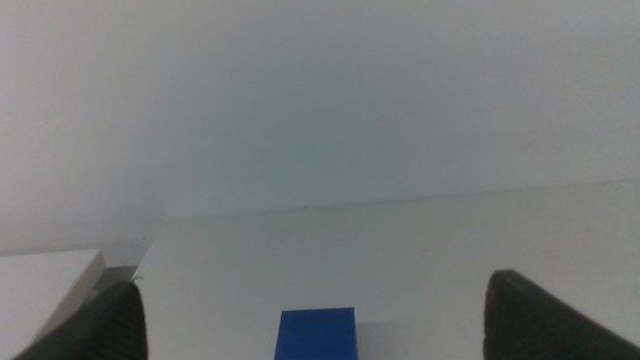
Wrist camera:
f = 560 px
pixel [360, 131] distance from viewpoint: 61.4 centimeters
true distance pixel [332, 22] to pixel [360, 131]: 12.0 centimeters
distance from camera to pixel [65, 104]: 59.8 centimeters
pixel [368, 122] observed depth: 61.1 centimeters
